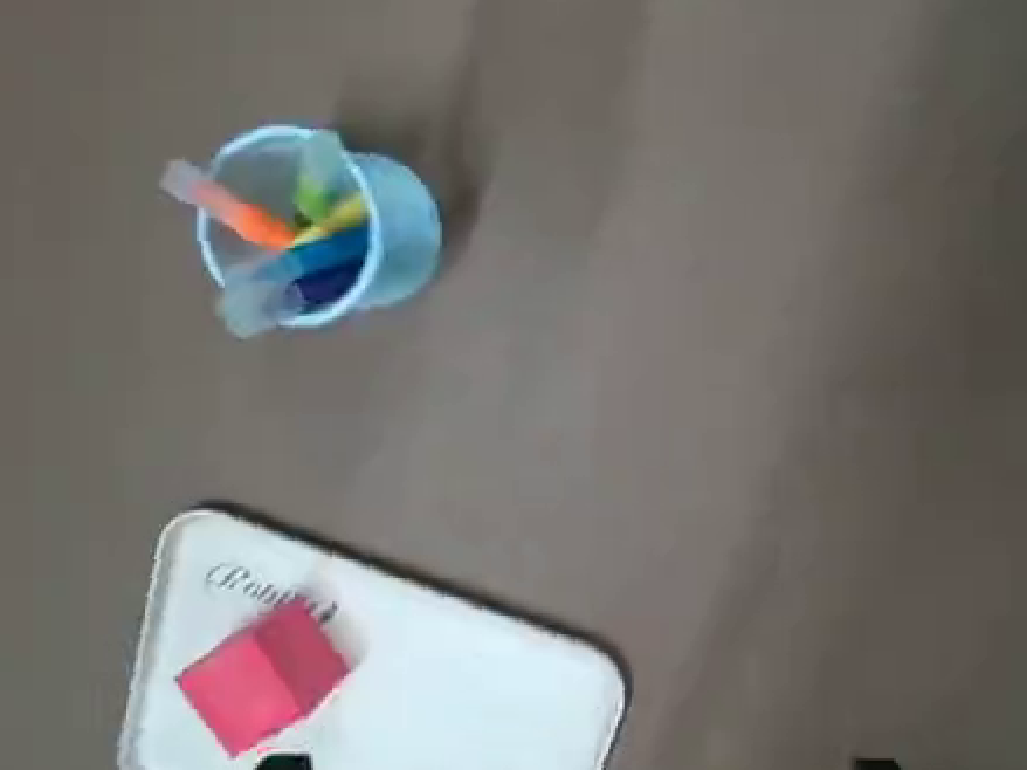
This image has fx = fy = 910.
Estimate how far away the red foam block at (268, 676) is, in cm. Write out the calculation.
Real size ~ 6.1 cm
Edge pixels: (235, 633), (300, 719)
Size in the image = sqrt((300 - 235)**2 + (719 - 633)**2) = 108 px
Depth = focal length * real size / size in the image = 910 * 6.1 / 108 = 51.4 cm
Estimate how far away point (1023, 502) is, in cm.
50.7
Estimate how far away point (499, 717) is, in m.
0.569
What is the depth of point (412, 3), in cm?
47.6
